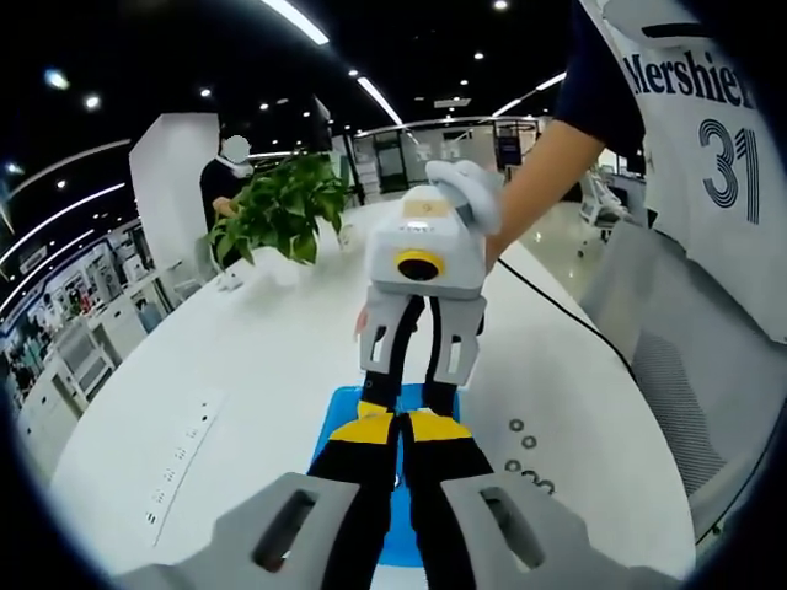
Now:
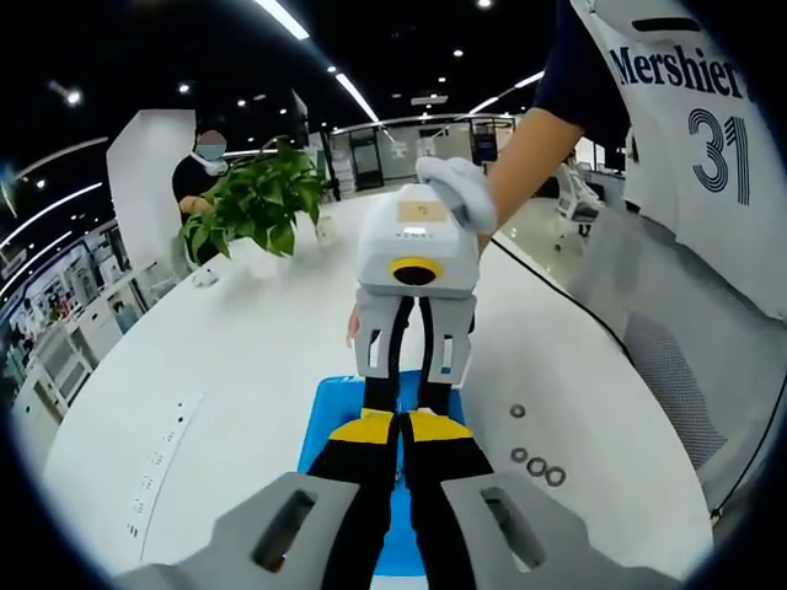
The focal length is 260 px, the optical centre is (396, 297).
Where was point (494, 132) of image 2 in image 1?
[518, 135]
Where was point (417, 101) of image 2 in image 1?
[440, 104]
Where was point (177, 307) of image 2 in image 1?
[201, 310]
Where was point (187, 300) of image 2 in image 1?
[210, 304]
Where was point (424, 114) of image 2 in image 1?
[448, 117]
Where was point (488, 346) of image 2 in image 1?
[501, 361]
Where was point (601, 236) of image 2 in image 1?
[617, 250]
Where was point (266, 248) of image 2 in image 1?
[289, 257]
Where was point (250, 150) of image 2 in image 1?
[274, 152]
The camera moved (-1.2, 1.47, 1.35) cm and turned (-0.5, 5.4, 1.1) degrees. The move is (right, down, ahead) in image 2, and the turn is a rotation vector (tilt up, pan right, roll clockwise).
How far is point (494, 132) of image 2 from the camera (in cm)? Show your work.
Match in image 1: (518, 135)
Lens distortion: too large to triangulate
Depth by eye ≈ 496.8 cm
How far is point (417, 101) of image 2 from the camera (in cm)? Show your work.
Match in image 1: (440, 104)
Lens distortion: too large to triangulate
Depth by eye ≈ 449.9 cm
